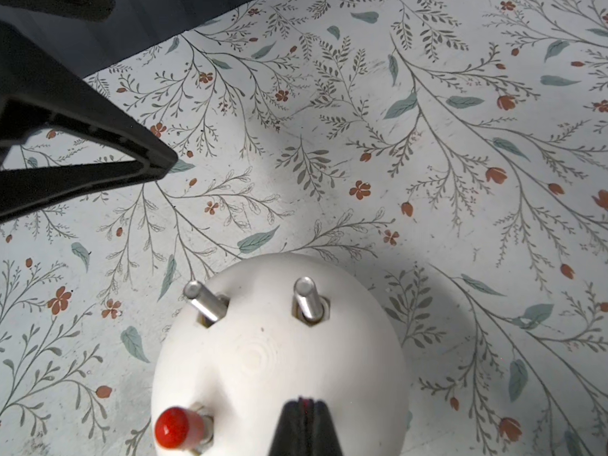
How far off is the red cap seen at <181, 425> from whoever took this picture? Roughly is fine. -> Approximately 11 centimeters.
